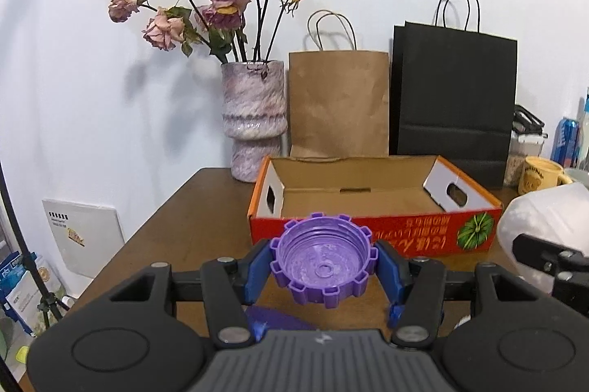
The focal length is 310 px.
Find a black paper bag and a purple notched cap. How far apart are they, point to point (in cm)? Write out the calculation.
Black paper bag: pixel (453, 102), depth ≈ 54.3 cm
Purple notched cap: pixel (324, 261), depth ≈ 14.8 cm
Offset in the image plane ≈ 30.6 cm
Depth offset = 54.3 − 14.8 = 39.5 cm
Straight-line distance = √(offset in the image plane² + depth offset²) = √(30.6² + 39.5²) = 50.0 cm
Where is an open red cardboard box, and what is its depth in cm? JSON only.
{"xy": [408, 237], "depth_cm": 35.5}
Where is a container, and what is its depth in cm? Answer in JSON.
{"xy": [554, 230], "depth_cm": 13.9}
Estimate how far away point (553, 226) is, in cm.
14.1
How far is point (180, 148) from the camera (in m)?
0.70
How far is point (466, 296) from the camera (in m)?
0.10
